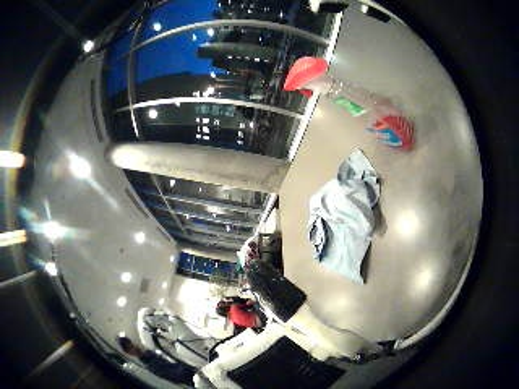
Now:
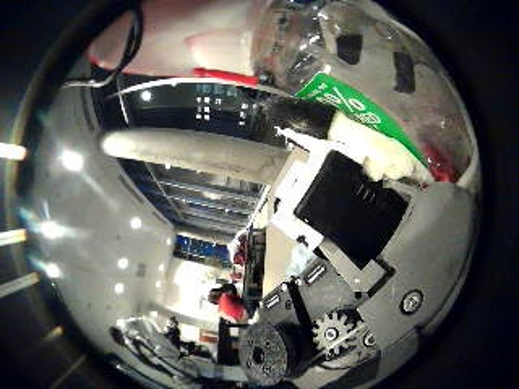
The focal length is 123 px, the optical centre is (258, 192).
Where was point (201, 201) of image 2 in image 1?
[205, 216]
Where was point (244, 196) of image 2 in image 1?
[248, 209]
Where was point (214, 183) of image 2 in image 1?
[219, 197]
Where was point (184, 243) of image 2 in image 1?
[187, 261]
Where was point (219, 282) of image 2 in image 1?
[226, 298]
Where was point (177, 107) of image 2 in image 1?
[180, 125]
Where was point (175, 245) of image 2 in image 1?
[178, 263]
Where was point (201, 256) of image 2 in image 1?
[206, 274]
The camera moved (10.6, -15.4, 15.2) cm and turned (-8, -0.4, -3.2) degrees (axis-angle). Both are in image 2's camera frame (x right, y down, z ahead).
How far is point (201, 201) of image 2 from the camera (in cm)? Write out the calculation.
Match in image 1: (205, 216)
Lens distortion: small
Without the rotation = (205, 216) rotated by (8, 0.4, 3.2) degrees = (206, 196)
Parallax in x = 206 - 201 = 5 px, too small to triangulate
Estimated depth ≈ 399.9 cm
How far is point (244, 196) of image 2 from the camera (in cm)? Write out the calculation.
Match in image 1: (248, 209)
Lens distortion: small
Without the rotation = (248, 209) rotated by (8, 0.4, 3.2) degrees = (249, 191)
Parallax in x = 249 - 244 = 5 px, too small to triangulate
Estimated depth ≈ 354.7 cm
